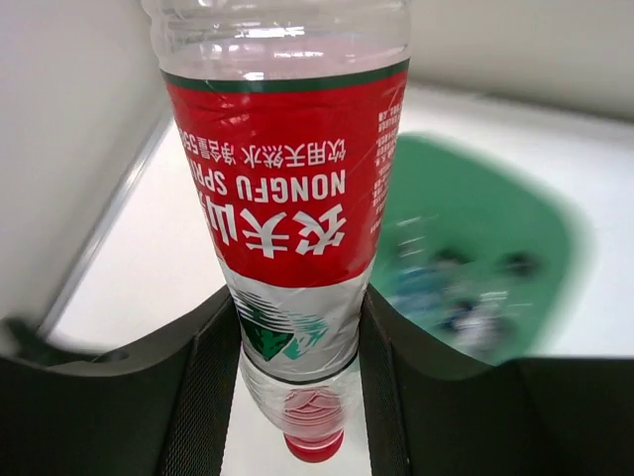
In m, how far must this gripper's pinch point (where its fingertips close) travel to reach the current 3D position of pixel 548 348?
0.49

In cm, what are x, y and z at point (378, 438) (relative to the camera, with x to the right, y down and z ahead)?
(1.5, 4.7, 9.3)

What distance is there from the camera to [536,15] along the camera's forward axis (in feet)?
1.64

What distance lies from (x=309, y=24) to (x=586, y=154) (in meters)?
0.67

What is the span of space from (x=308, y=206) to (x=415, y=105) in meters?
0.66

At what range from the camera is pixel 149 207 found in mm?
728

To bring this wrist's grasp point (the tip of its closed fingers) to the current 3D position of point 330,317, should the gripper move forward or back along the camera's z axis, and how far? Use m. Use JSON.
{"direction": "back", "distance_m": 0.036}

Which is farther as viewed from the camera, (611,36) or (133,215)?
(133,215)

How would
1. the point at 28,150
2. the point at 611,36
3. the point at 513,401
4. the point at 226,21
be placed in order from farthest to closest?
the point at 28,150 → the point at 611,36 → the point at 226,21 → the point at 513,401

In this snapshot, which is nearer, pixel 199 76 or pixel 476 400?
pixel 476 400

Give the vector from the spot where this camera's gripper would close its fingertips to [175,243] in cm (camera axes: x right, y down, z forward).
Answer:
(-24.5, -1.8, 53.8)

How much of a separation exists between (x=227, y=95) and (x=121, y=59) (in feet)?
2.80

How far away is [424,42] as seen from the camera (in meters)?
0.60

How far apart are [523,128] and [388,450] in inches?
26.34

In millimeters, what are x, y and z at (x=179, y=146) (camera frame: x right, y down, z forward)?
(-272, -193, 763)

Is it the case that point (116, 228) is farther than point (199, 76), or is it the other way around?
point (116, 228)

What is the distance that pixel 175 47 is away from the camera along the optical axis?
75 millimetres

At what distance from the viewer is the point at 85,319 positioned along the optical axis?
676 mm

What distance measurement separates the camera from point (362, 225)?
0.10 m

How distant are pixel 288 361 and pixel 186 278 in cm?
57.8

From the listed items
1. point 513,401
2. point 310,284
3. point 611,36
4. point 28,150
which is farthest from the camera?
point 28,150

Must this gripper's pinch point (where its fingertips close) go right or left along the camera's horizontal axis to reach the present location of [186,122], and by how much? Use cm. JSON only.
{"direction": "left", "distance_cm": 2.1}

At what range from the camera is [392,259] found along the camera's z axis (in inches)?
18.91

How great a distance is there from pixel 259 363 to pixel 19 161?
0.73 metres

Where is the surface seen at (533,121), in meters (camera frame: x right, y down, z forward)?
(0.351, -0.199, 0.625)

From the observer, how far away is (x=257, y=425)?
0.55 metres

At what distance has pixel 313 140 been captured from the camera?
0.255ft
